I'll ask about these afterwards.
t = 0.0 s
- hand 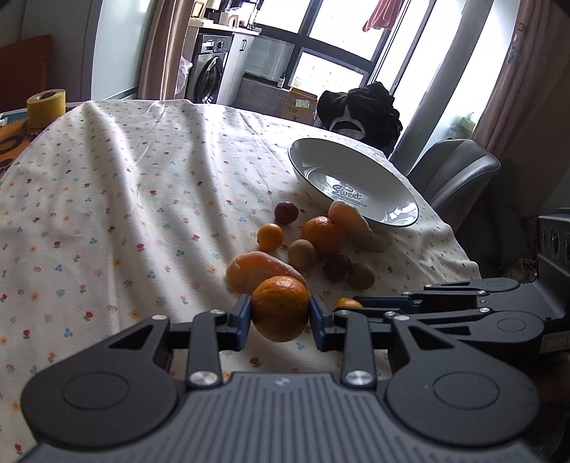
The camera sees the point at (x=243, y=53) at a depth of 82.3 in.
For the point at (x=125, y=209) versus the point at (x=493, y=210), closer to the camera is the point at (x=125, y=209).
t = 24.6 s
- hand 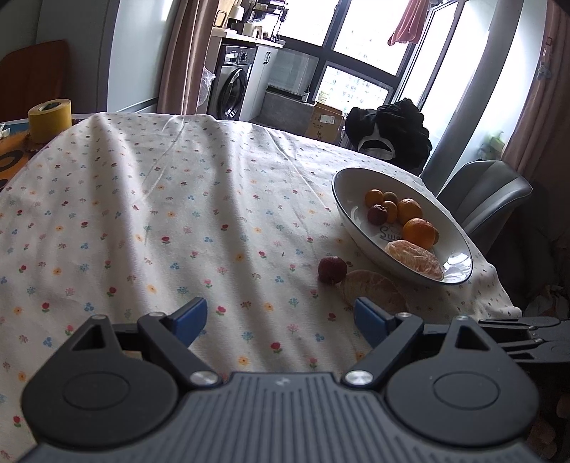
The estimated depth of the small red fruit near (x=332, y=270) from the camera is 8.8 in.
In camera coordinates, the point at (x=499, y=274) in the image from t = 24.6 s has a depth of 39.7 in.
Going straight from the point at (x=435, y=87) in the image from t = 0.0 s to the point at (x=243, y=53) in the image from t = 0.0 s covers 73.2 in.
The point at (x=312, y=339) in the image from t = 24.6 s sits 7.3 in from the camera.
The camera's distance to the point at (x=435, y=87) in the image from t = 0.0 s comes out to 41.1 in.
